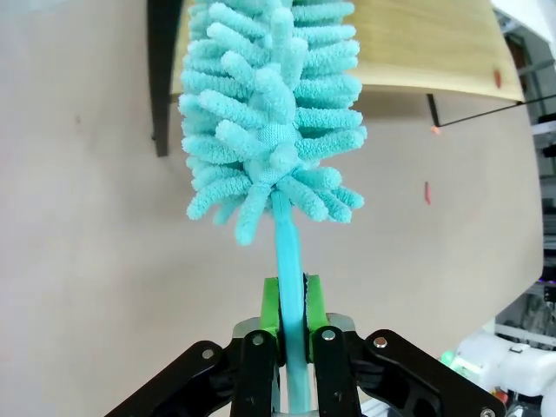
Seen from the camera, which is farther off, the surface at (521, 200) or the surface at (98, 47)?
surface at (521, 200)

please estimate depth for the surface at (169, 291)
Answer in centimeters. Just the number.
30.6

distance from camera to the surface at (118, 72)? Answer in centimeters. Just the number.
28.1

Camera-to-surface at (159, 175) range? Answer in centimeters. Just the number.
30.2

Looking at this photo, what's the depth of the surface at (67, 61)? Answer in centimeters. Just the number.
25.7

